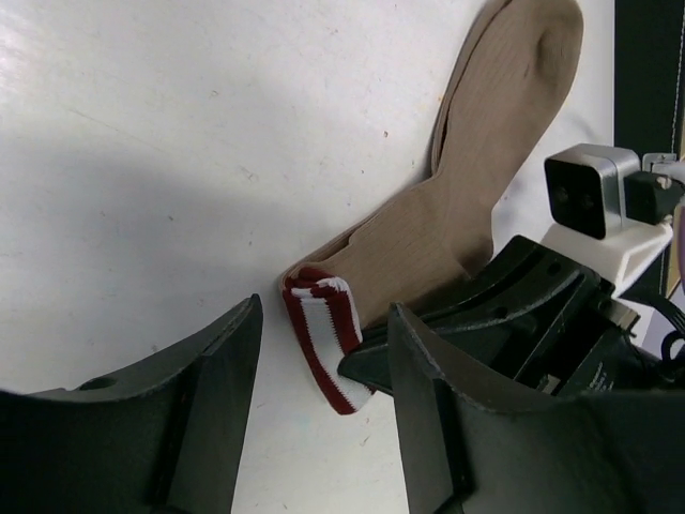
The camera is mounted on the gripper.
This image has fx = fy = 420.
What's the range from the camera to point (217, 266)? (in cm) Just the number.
17.0
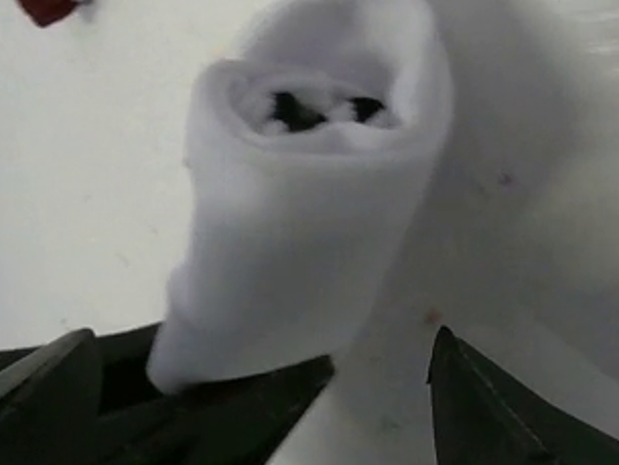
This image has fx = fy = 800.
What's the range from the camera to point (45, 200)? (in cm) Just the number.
36.1
